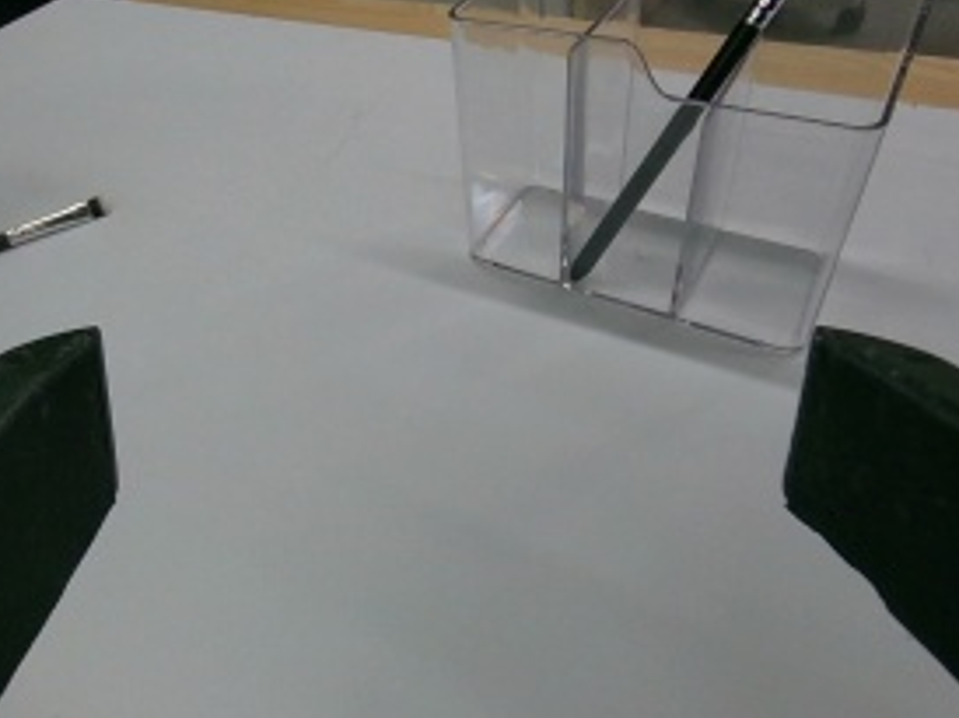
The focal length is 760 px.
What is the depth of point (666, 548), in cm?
20.9
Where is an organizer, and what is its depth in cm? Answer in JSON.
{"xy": [586, 117], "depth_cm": 23.6}
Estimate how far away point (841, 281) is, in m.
0.273
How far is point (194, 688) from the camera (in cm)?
19.9
